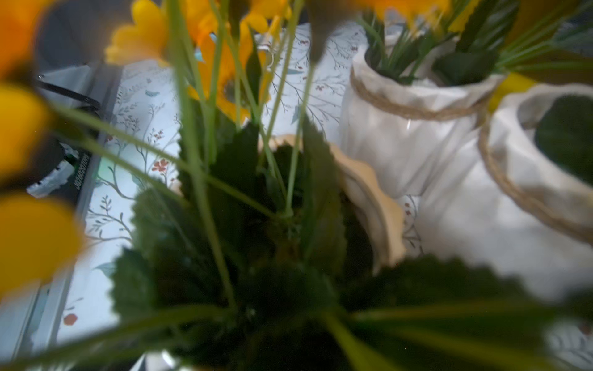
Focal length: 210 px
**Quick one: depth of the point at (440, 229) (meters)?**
0.124

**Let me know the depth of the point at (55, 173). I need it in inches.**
7.4

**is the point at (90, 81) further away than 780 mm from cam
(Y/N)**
N

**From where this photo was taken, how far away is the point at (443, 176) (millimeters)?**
123

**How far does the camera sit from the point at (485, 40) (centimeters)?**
11.3

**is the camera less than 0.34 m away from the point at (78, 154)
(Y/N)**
Y

